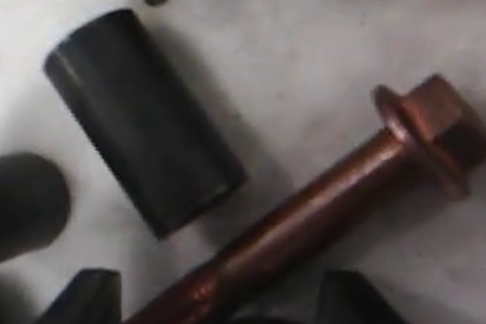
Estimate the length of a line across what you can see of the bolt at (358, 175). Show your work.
Actual span ≈ 5.6 cm
Opposite edges: (160, 293), (472, 108)
Span in pixels = √((472 − 160)² + (293 − 108)²) = 363 px
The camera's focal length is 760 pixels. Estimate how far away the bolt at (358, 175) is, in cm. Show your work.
Distance = focal length × actual span ÷ span in pixels = 760 × 5.6 ÷ 363 = 11.7 cm
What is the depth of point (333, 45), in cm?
11.7
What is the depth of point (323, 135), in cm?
11.8
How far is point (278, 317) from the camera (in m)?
0.12
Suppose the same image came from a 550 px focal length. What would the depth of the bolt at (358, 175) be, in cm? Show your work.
Distance = focal length × actual span ÷ span in pixels = 550 × 5.6 ÷ 363 = 8.5 cm
